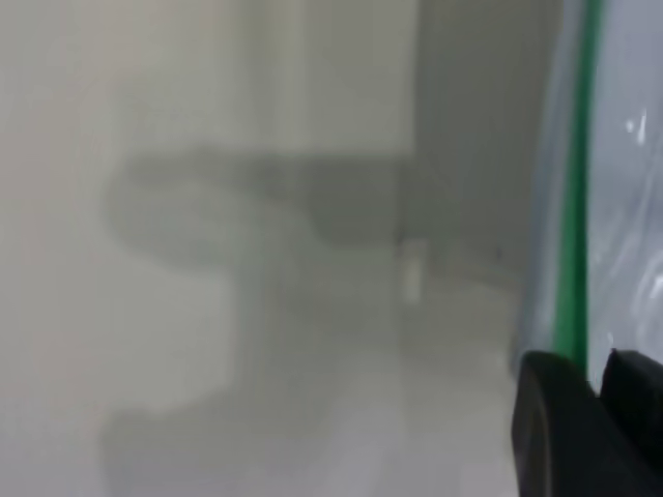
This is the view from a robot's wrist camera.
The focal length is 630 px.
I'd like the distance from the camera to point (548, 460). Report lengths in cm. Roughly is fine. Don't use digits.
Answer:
Nine centimetres
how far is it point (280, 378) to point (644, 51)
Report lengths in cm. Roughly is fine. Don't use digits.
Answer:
Fourteen centimetres
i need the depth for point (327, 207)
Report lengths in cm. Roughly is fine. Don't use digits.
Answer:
Eighteen centimetres
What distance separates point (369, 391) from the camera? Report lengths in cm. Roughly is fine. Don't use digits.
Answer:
Nineteen centimetres
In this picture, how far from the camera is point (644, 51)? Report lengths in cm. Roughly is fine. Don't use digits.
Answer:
Nineteen centimetres
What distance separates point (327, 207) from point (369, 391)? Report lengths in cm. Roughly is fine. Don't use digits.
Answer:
Six centimetres
